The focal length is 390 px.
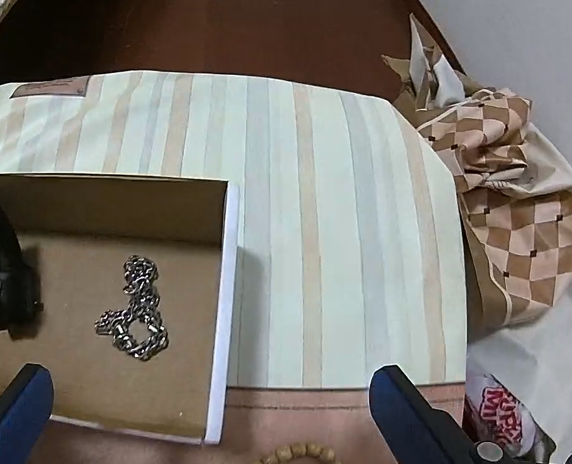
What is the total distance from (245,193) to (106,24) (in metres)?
1.112

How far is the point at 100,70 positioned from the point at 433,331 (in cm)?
103.4

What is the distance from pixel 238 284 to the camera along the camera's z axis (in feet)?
0.773

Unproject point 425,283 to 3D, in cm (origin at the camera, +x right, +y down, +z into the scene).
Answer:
(9.7, 3.3, 25.4)

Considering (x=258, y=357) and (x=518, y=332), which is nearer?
(x=258, y=357)

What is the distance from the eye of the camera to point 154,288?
0.728ft

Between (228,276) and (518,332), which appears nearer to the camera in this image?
(228,276)

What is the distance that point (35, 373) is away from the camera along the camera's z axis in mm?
82

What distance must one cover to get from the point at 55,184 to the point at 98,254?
6.2cm

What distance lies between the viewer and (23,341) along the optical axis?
19.3 centimetres

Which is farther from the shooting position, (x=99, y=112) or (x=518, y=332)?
(x=518, y=332)

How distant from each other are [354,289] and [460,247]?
0.095 m

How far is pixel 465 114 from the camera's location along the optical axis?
0.603 metres

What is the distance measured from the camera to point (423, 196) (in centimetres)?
27.8

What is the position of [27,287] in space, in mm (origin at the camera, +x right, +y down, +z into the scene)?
(-155, 33, 196)

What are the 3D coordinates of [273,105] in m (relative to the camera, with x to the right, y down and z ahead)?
(-0.007, -0.101, 0.302)

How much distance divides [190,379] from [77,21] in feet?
4.218

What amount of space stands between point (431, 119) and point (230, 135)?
0.498m

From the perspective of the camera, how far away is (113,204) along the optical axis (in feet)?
0.653

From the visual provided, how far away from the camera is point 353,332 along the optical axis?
0.233 meters

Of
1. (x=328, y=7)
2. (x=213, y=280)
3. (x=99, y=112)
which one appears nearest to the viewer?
(x=213, y=280)

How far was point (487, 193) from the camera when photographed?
0.643 m

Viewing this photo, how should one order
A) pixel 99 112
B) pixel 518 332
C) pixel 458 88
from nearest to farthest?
pixel 99 112, pixel 518 332, pixel 458 88
